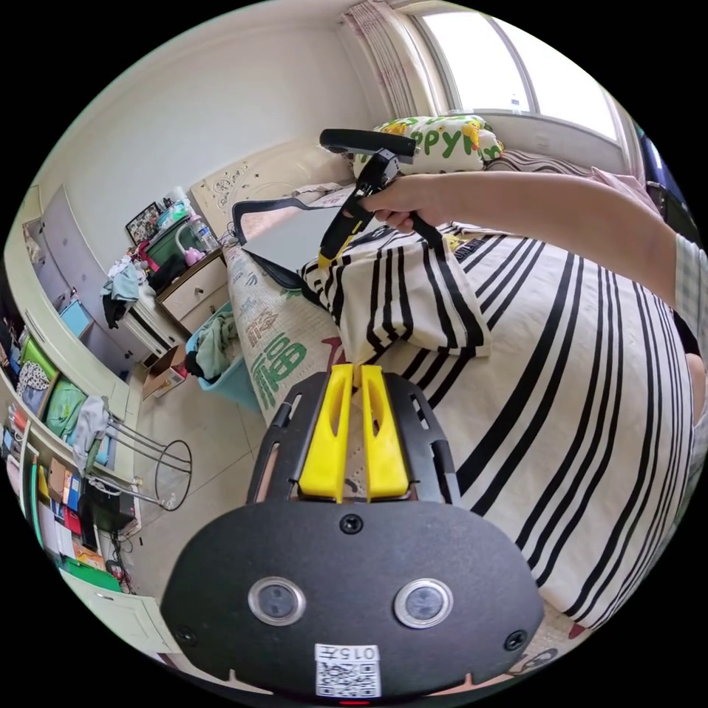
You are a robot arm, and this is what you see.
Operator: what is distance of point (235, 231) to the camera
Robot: approximately 1001 mm
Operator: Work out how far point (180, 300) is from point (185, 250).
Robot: approximately 374 mm
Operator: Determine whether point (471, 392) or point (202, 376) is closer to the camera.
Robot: point (471, 392)
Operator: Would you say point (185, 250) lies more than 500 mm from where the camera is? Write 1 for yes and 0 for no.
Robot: 1
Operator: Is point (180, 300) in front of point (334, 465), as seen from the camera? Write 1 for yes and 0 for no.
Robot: 0
